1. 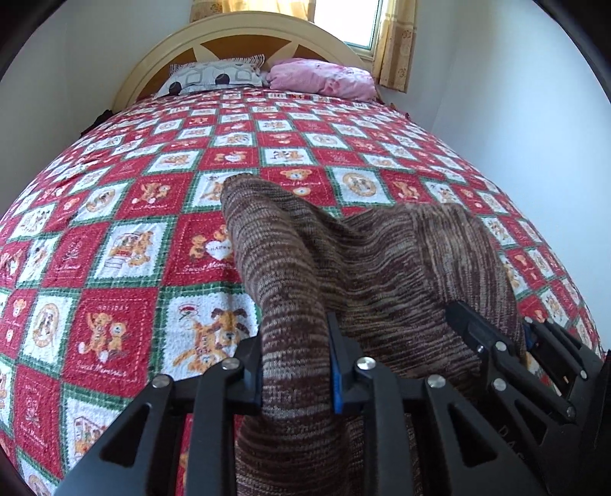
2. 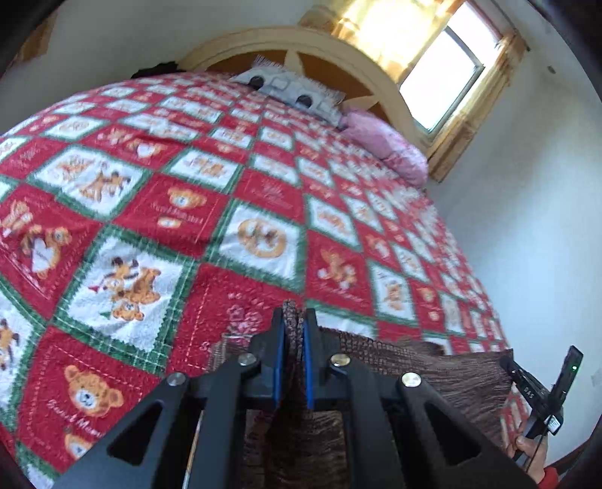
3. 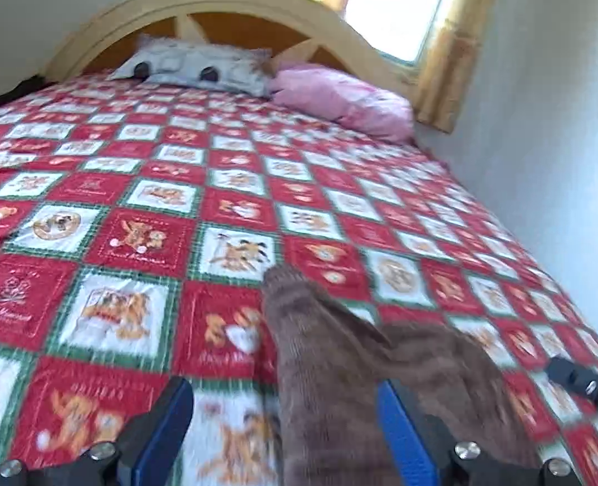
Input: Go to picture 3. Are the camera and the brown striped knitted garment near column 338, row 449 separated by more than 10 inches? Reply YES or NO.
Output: NO
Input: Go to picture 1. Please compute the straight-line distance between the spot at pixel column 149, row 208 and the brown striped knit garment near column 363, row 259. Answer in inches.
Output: about 10 inches
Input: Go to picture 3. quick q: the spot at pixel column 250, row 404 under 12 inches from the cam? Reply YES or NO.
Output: YES
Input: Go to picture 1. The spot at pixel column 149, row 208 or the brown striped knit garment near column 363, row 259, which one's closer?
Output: the brown striped knit garment near column 363, row 259
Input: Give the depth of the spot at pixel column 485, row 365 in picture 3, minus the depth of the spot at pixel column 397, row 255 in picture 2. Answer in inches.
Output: -5 inches
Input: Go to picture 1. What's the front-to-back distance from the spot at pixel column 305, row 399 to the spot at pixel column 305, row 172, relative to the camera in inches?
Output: about 10 inches
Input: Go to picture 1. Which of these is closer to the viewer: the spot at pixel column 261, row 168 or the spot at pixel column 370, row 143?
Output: the spot at pixel column 261, row 168
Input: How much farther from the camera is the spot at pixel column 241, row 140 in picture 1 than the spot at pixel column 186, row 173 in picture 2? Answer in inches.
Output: 7 inches
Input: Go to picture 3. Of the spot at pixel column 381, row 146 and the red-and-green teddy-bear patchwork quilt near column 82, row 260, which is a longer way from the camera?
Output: the spot at pixel column 381, row 146
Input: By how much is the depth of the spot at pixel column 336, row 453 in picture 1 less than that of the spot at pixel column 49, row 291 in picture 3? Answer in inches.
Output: 6 inches
